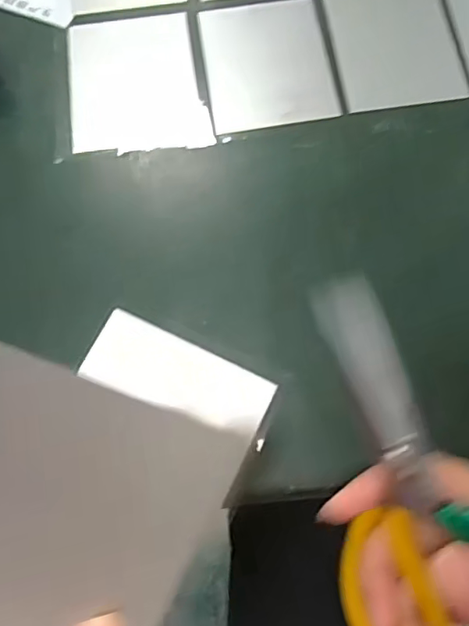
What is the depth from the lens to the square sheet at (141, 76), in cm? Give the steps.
Opposite edges: (69, 113), (209, 113)
Actual span across the line of sight ≈ 9.2 cm
Span in the image = 209 - 69 = 140 px
Focal length ≈ 540 px
Distance = focal length · actual span / span in the image = 540 · 9.2 / 140 = 35.5 cm
